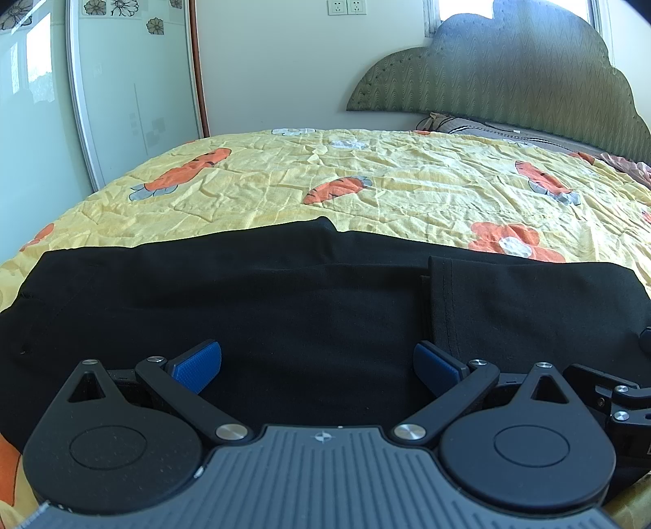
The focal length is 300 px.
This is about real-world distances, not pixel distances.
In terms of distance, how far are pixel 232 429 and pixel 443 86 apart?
152.9 centimetres

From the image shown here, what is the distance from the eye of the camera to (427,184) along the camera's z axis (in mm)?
356

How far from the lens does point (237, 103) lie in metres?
1.334

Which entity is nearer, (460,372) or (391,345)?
(460,372)

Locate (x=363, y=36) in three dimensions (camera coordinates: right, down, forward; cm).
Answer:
(19.4, -109.9, 108.0)

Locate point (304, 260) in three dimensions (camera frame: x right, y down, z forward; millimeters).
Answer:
(-12, -10, 212)

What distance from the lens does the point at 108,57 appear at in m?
0.641

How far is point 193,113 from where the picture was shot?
4.208 ft

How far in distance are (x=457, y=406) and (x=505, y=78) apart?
1.622 meters

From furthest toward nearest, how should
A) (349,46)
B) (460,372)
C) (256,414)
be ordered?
(349,46)
(256,414)
(460,372)

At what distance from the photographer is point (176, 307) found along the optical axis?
179mm

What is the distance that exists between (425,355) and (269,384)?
0.247ft

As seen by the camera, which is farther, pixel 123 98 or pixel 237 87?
pixel 237 87

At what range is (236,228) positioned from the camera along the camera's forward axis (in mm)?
275

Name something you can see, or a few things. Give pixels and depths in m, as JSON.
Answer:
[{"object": "bed", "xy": [406, 183], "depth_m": 0.352}, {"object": "black pants", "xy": [285, 300], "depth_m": 0.184}, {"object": "scalloped green headboard", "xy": [508, 77], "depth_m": 1.030}, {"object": "mirrored wardrobe door", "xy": [129, 93], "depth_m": 0.810}]

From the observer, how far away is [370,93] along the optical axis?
48.01 inches

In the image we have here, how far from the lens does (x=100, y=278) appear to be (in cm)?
20.2

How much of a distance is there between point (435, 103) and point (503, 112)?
0.365 metres
